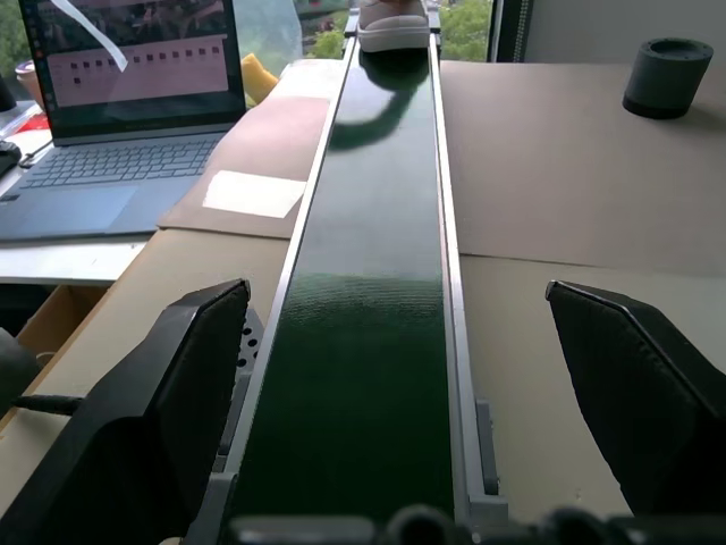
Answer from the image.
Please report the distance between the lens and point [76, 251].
Estimated at 43.7 cm.
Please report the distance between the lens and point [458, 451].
Estimated at 14.8 cm.
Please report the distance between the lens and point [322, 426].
Estimated at 15.9 cm.
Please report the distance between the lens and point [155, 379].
Estimated at 6.3 cm.
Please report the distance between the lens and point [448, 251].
Estimated at 21.3 cm.
